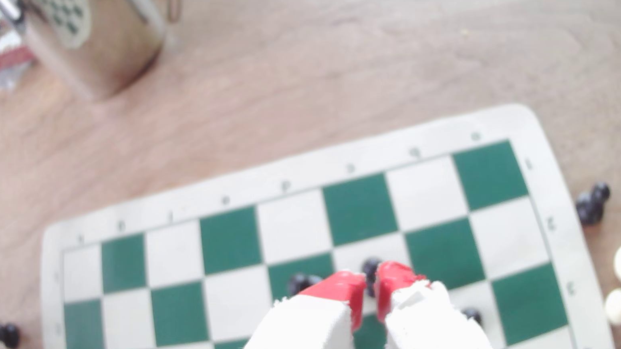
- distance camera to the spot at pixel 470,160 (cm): 26.6
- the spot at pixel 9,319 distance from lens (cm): 29.0
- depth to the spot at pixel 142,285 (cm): 27.6
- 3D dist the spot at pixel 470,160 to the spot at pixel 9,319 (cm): 34.4
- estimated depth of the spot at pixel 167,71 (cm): 35.1
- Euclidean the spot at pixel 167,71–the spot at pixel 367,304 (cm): 22.5
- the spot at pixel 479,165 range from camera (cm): 26.3
